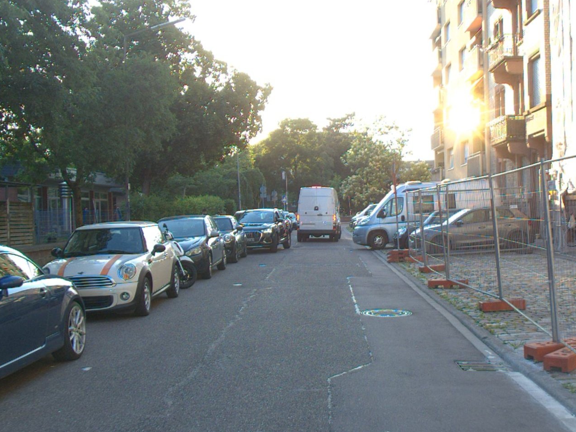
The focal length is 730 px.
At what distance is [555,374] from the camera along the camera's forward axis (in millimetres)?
6839

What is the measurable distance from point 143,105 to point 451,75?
2699cm

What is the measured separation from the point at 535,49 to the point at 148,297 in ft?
68.7

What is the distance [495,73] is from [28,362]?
98.4 ft

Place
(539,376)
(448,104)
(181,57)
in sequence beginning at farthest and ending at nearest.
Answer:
1. (448,104)
2. (181,57)
3. (539,376)

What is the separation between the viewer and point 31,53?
1701 cm

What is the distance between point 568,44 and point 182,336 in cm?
1642

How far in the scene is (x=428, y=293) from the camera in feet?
45.5

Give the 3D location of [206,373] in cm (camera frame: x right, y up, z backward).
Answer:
(-79, -146, -725)

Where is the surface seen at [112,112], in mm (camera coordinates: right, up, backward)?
(-5493, 3107, -23682)

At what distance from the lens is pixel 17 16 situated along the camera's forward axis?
36.5ft

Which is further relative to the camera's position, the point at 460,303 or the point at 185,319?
the point at 460,303

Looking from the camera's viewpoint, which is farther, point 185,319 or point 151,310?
point 151,310

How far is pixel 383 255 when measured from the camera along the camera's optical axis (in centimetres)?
2535

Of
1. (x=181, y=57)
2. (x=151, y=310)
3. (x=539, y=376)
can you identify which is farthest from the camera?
(x=181, y=57)

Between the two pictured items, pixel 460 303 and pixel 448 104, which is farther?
pixel 448 104

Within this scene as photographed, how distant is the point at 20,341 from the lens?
265 inches

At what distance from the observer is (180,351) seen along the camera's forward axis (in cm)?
851

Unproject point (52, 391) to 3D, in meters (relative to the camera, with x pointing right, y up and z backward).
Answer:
(-2.11, -1.50, -6.79)

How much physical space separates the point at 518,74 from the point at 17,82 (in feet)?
73.9

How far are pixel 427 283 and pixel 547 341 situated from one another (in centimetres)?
729

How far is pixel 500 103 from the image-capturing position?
120 feet

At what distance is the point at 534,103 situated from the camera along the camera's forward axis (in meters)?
28.4
